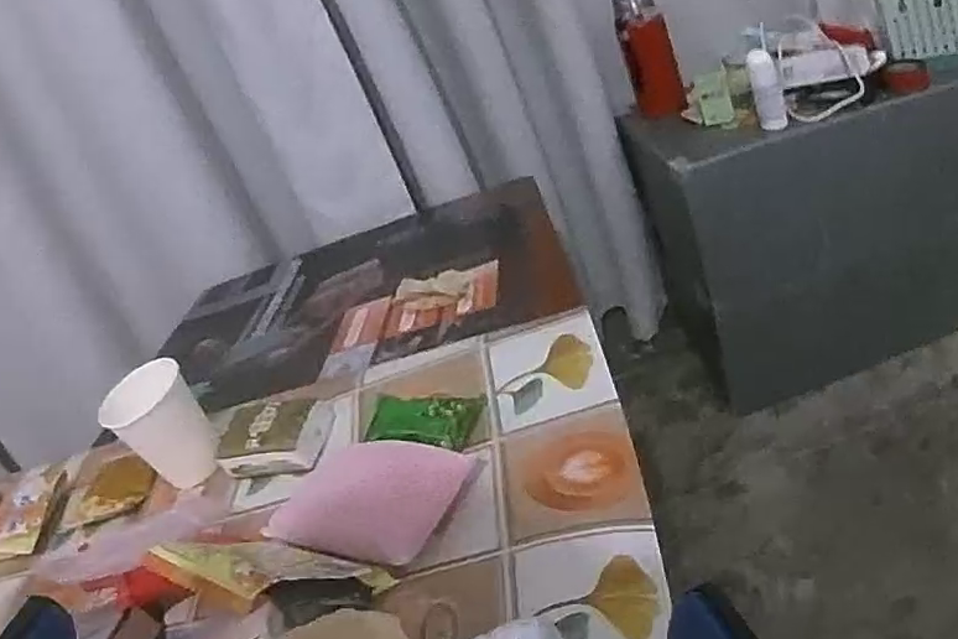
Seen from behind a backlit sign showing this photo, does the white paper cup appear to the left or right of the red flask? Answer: Right.
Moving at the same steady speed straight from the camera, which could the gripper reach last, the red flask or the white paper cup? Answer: The red flask.
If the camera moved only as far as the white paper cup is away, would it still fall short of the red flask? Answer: Yes.
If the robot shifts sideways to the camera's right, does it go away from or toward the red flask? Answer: Toward.
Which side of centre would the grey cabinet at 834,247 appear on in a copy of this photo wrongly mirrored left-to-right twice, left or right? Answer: Right.
